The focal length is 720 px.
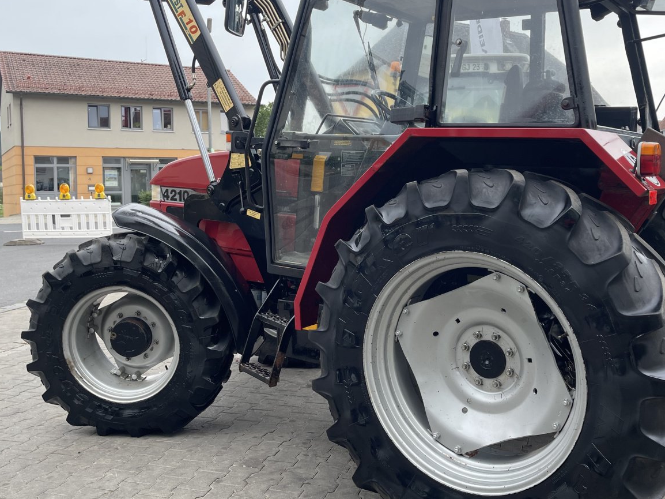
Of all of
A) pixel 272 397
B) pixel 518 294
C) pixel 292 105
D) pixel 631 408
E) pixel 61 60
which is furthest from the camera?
pixel 61 60

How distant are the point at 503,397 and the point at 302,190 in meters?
1.48

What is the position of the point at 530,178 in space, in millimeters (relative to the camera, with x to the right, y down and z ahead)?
(743, -266, 2666)

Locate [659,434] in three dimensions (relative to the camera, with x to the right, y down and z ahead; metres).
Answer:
(1.06, 0.60, 2.32)

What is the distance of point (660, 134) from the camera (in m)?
3.15

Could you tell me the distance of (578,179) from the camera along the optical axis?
295 centimetres

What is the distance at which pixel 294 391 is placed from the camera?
487 cm

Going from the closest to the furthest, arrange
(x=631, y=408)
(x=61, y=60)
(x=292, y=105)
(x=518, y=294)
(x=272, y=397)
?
1. (x=631, y=408)
2. (x=518, y=294)
3. (x=292, y=105)
4. (x=272, y=397)
5. (x=61, y=60)

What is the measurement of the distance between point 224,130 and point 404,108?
5.25 ft

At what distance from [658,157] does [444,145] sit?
84cm

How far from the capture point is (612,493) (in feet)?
7.79

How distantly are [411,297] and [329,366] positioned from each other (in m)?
0.43

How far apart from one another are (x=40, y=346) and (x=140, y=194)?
34225 millimetres

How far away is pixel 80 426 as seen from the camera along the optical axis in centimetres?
420

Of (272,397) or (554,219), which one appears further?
(272,397)

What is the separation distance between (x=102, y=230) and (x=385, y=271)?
1635 cm

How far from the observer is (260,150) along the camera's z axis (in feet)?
12.9

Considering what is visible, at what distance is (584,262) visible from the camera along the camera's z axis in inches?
94.5

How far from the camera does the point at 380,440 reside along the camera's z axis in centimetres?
289

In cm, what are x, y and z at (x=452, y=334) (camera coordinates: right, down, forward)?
(50, 35, 298)

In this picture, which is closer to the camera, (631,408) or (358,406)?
(631,408)

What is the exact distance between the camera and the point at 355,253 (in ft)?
9.39

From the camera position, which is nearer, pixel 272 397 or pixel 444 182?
pixel 444 182
